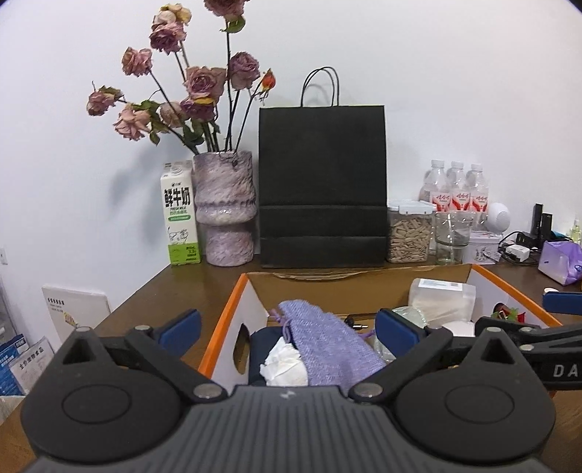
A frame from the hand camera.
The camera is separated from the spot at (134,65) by thirty-nine centimetres.
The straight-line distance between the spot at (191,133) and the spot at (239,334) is forty-three centimetres.
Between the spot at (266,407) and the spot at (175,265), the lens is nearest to the spot at (266,407).
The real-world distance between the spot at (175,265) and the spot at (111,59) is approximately sixty-seven centimetres.
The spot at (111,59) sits fifty-seven centimetres from the camera.
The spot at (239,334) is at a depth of twenty-five centimetres.
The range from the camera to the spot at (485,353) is seven centimetres.
